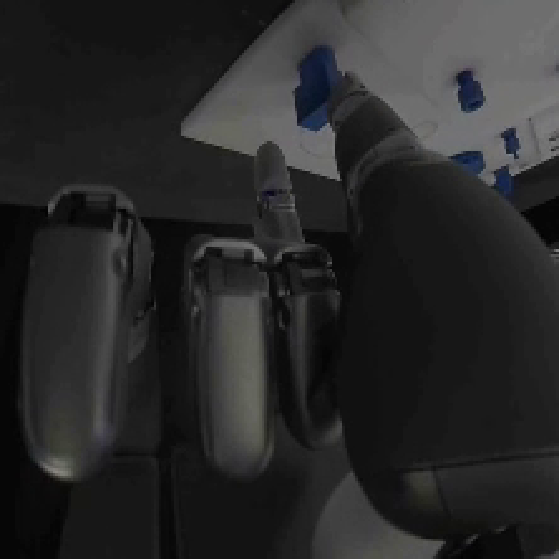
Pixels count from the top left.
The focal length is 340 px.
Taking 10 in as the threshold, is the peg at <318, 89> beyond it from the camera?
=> no
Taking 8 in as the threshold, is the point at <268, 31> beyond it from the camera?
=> no
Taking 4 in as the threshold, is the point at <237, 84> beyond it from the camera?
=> yes
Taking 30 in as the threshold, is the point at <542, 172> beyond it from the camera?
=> no
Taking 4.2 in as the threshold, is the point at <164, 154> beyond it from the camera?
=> yes
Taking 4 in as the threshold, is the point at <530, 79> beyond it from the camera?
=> yes
